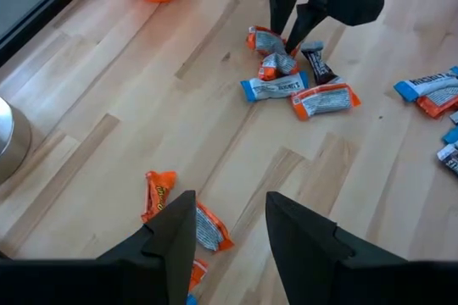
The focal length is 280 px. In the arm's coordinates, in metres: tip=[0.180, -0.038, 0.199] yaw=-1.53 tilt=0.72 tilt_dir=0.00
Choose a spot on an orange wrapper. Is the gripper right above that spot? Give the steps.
Orange wrapper: at (162, 181)
Where the gripper would land: (211, 239)
Gap right in the picture: about -0.055 m
Gap up in the picture: about 0.064 m
Picture right, in the arm's axes = (cos(yaw), sin(yaw)) = (cos(-1.53), sin(-1.53)) = (0.041, -0.999)
Picture up, in the arm's axes = (-sin(yaw), cos(yaw)) = (0.999, 0.041)
Move = gap right * picture right + gap up * picture up = -0.055 * (0.041, -0.999) + 0.064 * (0.999, 0.041) = (0.062, 0.058) m
Goal = tip + move = (0.180, -0.038) + (0.062, 0.058) = (0.242, 0.020) m
Length of the move = sqrt(0.062^2 + 0.058^2) = 0.085 m
Lined up (within 0.02 m)? 0.085 >= 0.02, so no
